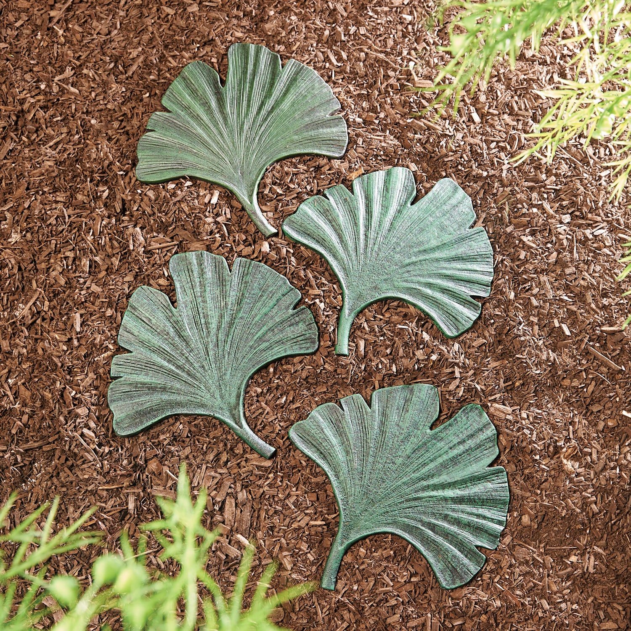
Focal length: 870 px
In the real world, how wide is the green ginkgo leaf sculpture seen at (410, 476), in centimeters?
29.1 cm.
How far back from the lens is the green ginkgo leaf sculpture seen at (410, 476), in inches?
43.5 in.
